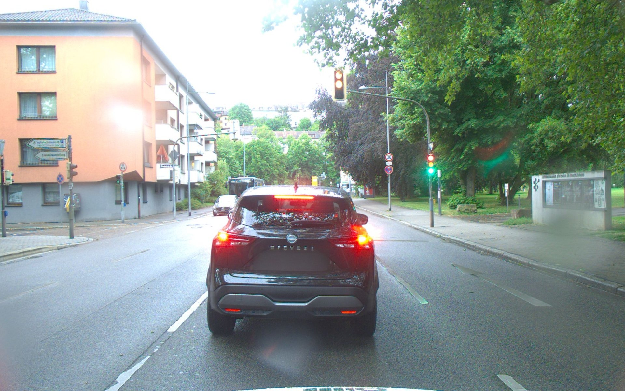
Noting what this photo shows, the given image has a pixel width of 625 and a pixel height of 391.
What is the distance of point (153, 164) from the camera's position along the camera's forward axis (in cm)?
3795

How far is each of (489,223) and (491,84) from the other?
39.1 ft

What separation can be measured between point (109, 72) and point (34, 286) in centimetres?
2644

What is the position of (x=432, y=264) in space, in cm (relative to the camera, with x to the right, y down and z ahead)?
(259, 154, 1181)

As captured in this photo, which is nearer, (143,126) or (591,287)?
(591,287)

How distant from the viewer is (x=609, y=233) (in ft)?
47.4

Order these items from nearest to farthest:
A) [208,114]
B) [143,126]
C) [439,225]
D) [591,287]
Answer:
1. [591,287]
2. [439,225]
3. [143,126]
4. [208,114]

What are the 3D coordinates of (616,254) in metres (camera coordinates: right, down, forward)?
(6.54, 1.30, 11.52)

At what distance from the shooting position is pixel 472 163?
110 ft

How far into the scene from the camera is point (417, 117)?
32.3 metres

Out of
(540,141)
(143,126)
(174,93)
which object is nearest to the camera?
(540,141)

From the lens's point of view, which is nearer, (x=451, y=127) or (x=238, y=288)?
(x=238, y=288)

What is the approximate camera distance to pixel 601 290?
8.77 meters

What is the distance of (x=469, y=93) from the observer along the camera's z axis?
32392 mm

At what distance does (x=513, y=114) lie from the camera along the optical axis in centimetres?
3163

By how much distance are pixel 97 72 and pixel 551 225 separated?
27.7 metres

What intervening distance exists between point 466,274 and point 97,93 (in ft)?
96.6

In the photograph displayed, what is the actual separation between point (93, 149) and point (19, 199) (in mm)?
5670

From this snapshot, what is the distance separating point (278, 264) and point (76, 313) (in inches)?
136

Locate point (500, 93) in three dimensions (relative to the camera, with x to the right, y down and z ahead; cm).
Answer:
(1084, -560, 3114)

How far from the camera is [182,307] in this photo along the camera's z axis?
281 inches

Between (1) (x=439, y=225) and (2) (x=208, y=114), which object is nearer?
(1) (x=439, y=225)

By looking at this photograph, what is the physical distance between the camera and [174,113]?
46.0 m
